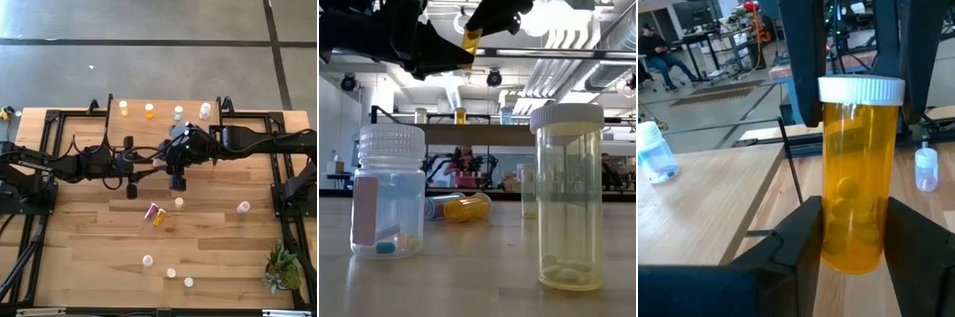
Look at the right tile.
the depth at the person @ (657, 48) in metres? 4.90
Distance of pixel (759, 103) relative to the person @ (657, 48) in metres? 2.41
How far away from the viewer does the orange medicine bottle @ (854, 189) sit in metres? 0.09
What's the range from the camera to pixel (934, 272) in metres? 0.06
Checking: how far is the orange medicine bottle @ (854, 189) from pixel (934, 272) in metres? 0.03
